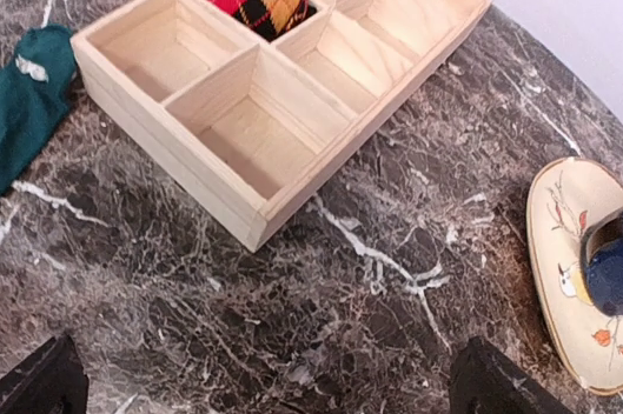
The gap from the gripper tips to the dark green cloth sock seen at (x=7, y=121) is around 241 millimetres.
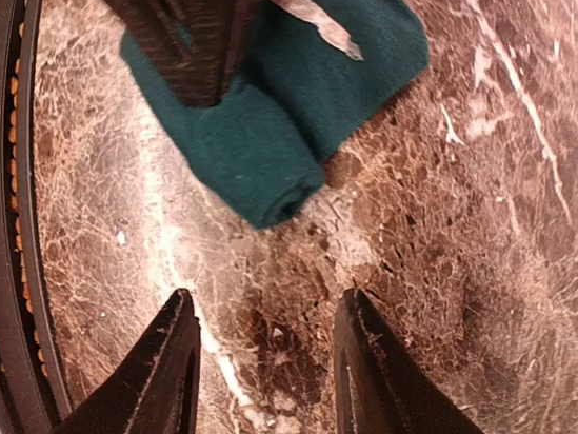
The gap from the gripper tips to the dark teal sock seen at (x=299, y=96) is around 78 millimetres.
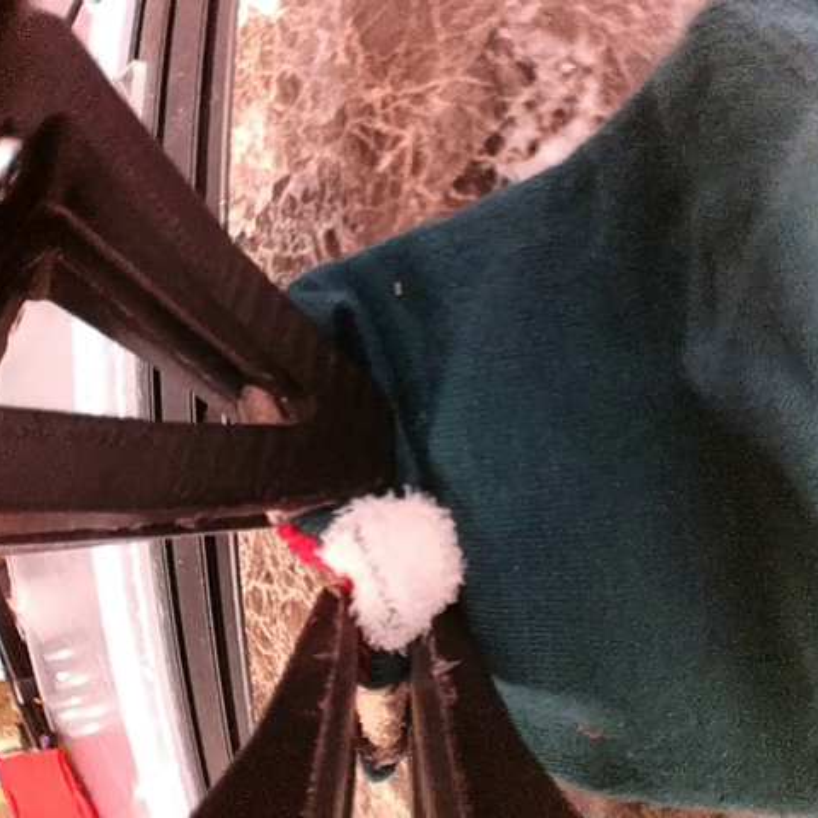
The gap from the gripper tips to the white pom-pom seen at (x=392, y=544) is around 15 millimetres.
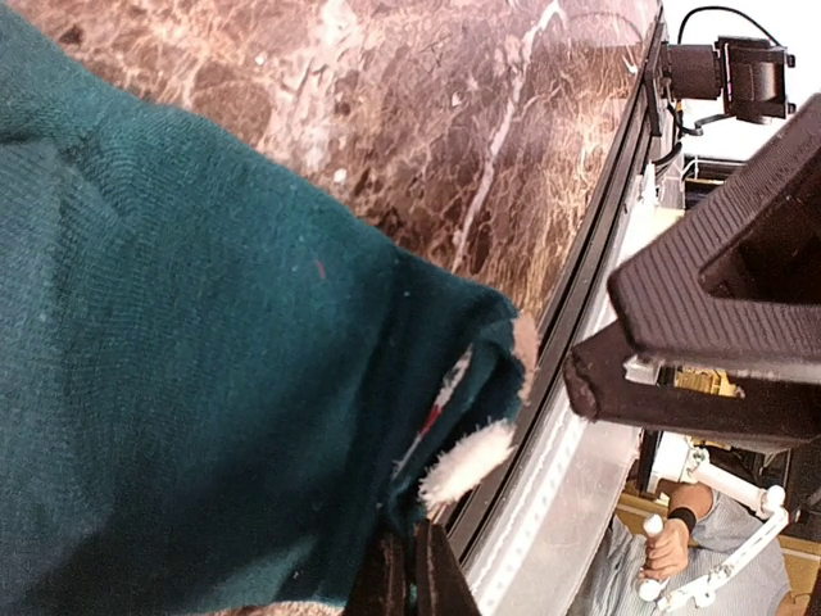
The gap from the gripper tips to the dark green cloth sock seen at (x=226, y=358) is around 60 millimetres.
